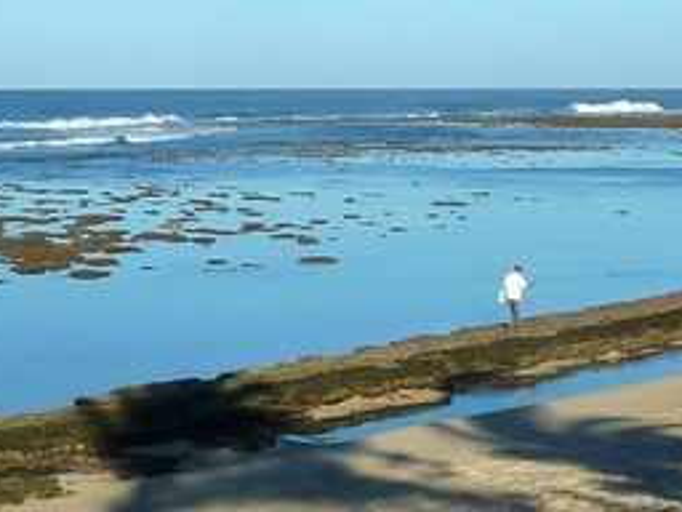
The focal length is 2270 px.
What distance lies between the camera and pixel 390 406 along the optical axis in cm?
1771

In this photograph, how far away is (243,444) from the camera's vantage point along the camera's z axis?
1578 cm

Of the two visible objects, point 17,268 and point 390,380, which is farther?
point 17,268

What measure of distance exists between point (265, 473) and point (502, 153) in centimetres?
6388

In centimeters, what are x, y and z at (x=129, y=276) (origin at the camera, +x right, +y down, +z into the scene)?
(-277, 26, 2979)

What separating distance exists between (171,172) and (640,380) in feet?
144

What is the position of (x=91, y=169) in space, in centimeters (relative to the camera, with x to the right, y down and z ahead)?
(-706, -246, 6461)

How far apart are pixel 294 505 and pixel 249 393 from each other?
467cm

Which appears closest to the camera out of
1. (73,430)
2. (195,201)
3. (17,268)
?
(73,430)

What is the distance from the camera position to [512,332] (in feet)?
72.5

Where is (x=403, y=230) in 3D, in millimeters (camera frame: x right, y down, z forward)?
(1049, -423, 37986)

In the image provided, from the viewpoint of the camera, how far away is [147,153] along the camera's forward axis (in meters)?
78.6

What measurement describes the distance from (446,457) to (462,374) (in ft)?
15.3

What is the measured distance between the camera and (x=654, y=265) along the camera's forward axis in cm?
3141

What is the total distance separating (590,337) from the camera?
2130cm

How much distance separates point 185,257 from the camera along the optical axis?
3259 centimetres

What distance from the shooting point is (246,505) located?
13.2m

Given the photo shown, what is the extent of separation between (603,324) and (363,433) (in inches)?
255

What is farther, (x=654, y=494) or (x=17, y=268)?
(x=17, y=268)

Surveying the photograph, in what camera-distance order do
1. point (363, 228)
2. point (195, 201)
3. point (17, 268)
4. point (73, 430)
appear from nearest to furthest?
1. point (73, 430)
2. point (17, 268)
3. point (363, 228)
4. point (195, 201)

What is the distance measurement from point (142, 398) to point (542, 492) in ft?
17.0

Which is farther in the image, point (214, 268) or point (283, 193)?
point (283, 193)

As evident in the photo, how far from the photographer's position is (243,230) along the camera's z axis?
3764 cm
